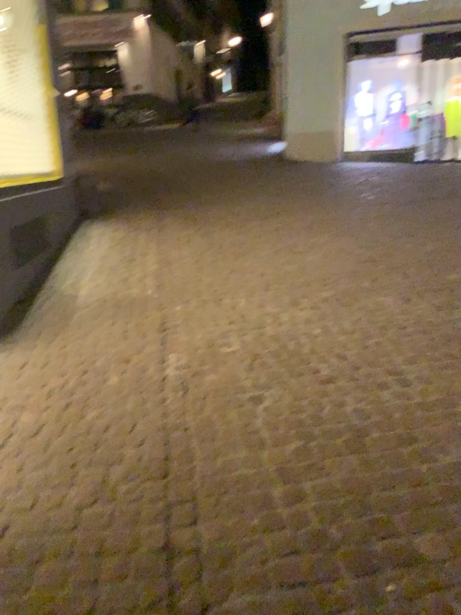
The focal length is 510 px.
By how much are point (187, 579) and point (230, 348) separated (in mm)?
1488

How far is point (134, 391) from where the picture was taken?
2467mm

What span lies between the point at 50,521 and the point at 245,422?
0.87 m

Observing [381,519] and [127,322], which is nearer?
[381,519]

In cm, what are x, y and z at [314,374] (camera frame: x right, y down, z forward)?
(43, 37, 258)

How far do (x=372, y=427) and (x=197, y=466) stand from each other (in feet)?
2.50

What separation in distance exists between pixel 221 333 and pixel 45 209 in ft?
6.47

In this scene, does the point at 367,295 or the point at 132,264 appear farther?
the point at 132,264

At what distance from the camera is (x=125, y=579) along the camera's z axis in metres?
1.50

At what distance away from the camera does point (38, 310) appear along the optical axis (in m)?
3.34

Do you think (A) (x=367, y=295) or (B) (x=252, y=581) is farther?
(A) (x=367, y=295)

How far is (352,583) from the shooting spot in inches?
57.9

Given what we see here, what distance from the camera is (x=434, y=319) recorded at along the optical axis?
10.5 ft

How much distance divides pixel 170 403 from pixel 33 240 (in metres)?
2.01

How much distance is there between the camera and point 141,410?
2.32 meters

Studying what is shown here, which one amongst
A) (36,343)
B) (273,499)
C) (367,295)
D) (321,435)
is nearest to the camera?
(273,499)

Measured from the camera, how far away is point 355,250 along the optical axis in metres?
4.51

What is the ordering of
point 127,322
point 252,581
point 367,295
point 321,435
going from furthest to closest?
point 367,295, point 127,322, point 321,435, point 252,581

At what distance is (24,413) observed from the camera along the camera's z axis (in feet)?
7.44

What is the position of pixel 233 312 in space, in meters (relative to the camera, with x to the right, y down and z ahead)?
(0.02, 0.08, 3.33)

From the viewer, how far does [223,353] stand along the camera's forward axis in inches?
111

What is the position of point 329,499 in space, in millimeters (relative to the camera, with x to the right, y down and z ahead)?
(349, 697, 1783)

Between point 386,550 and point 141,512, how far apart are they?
81 centimetres
